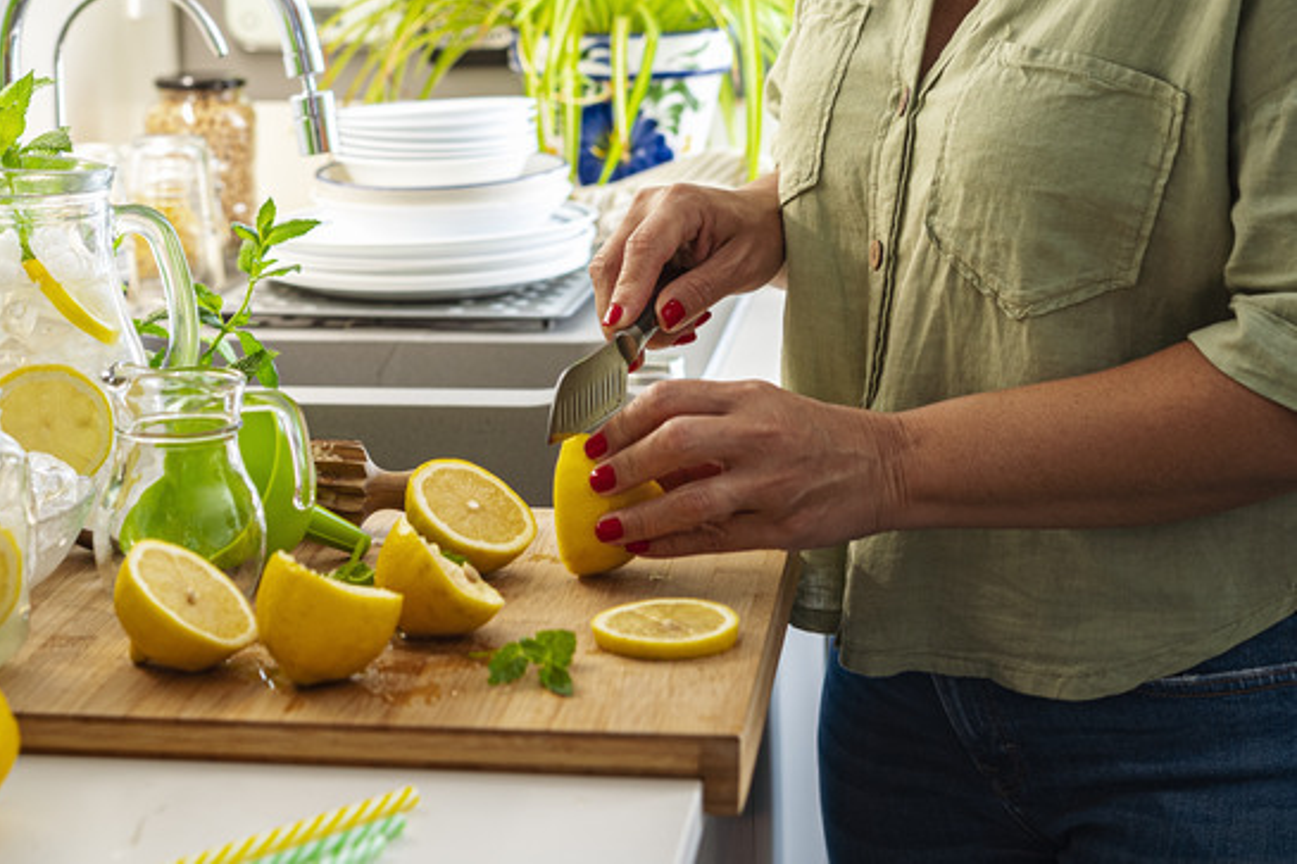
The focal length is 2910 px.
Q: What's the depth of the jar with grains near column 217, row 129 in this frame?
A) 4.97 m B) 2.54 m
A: B
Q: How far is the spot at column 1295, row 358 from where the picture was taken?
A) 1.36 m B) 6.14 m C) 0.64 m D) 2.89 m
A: A
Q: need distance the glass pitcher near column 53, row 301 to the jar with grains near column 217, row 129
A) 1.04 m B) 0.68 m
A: A
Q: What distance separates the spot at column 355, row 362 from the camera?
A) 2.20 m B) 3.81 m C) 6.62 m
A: A
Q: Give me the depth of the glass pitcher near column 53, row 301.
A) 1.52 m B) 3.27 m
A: A
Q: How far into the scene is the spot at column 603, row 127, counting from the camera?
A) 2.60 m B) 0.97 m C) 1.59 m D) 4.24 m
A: A
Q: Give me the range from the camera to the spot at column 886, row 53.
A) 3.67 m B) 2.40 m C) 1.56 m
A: C
